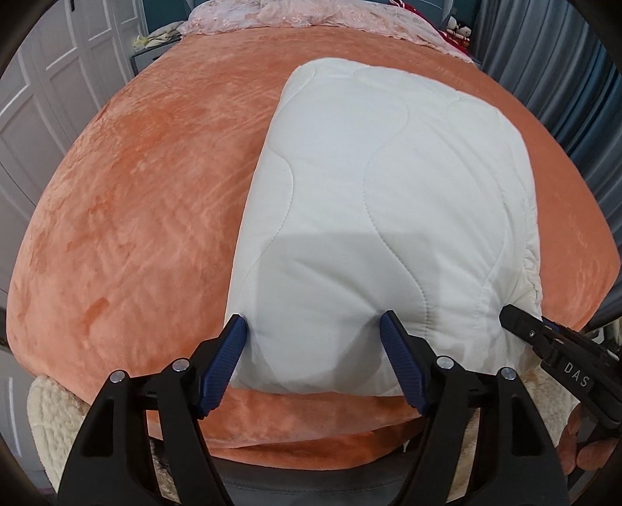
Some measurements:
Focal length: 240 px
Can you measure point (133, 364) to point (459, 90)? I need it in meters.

I'd say 0.929 meters.

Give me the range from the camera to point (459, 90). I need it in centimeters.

Depth: 50.8 centimeters.

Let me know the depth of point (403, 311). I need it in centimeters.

Estimated at 11.7 centimeters.

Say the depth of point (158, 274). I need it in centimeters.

Roughly 19.5 centimeters.

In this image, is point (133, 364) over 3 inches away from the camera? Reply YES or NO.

YES

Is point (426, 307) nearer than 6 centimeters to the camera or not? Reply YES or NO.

NO

